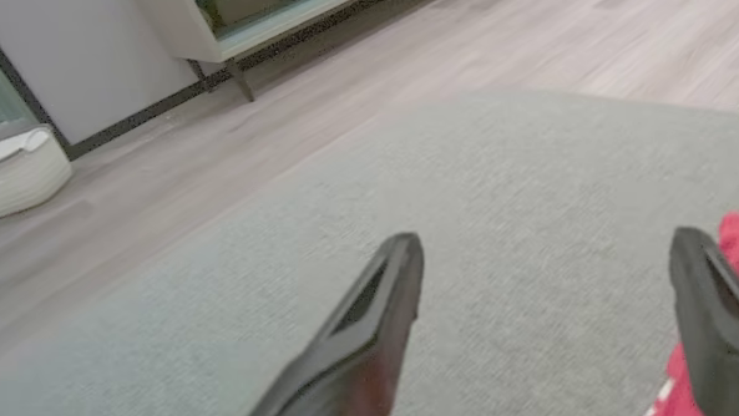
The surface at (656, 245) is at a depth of 24.4 centimeters.
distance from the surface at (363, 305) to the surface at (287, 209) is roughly 34.9 centimeters
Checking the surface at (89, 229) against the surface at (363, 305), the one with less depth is the surface at (363, 305).
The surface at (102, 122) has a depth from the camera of 215.9 centimeters.
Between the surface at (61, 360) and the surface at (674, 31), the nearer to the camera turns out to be the surface at (61, 360).
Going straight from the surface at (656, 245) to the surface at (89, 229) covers 161.2 centimeters.
